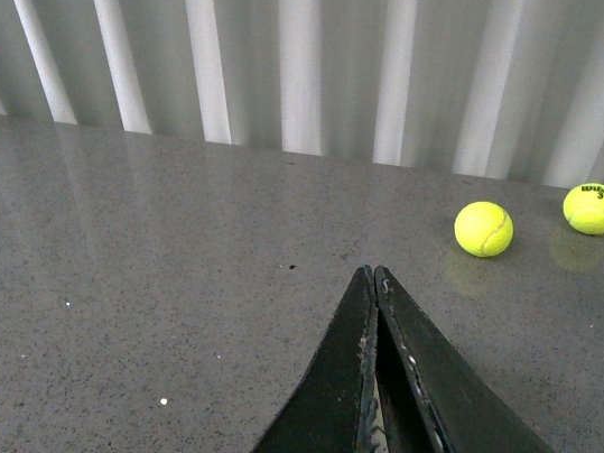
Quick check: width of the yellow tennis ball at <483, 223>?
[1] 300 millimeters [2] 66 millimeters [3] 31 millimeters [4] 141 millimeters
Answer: [2]
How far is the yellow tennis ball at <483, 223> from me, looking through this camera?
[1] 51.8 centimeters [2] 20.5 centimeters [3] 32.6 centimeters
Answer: [1]
